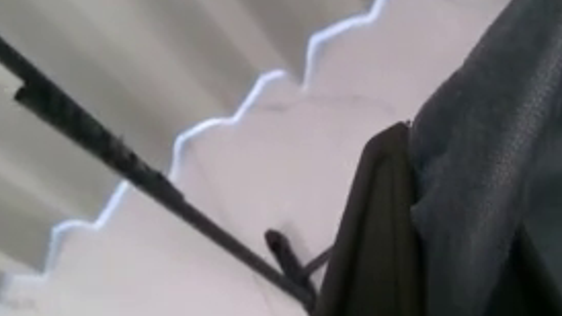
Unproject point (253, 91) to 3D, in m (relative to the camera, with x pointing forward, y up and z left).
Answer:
(1.654, 0.163, 0.061)

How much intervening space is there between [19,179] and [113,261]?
27.5 centimetres

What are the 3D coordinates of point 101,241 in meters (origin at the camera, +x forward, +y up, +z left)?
(1.640, -0.199, 0.420)

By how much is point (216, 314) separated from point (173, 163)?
0.427m

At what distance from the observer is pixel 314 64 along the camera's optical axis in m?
1.616

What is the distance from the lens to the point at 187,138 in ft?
5.499

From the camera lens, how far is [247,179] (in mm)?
1540

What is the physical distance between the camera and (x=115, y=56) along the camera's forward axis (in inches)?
57.28

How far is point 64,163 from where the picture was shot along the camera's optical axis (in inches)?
61.34

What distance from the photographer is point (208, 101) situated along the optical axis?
5.306ft

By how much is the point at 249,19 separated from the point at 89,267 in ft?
2.262

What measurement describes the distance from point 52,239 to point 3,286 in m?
0.166

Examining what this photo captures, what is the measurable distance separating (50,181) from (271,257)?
0.552 m

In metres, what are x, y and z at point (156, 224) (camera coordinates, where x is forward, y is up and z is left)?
(1.591, -0.157, 0.282)

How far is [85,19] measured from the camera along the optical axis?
137.2cm

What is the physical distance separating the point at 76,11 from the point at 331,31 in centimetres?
59.0

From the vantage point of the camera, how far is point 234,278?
1.414 m

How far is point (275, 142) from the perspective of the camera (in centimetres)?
155.5
